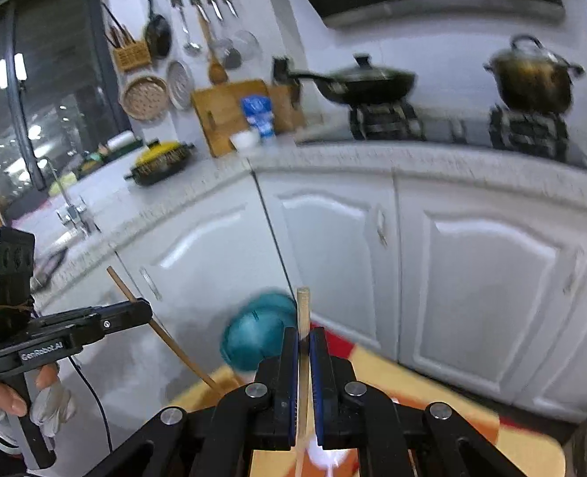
1. Distance of the spot at pixel column 293, row 38 from the lens? Answer in a sentence.
It's about 98.7 cm away.
2. Please compare the spot at pixel column 94, row 398 and the spot at pixel column 81, row 184 and say which is nearer to the camera. Answer in a sentence.
The spot at pixel column 94, row 398 is in front.
3. Please give distance of the spot at pixel column 81, row 184 from the spot at pixel column 303, row 198. Tell me briefly.
Approximately 90.7 cm.
4. Range to the spot at pixel column 269, row 91? Answer in a sentence.
I'd estimate 101.1 cm.
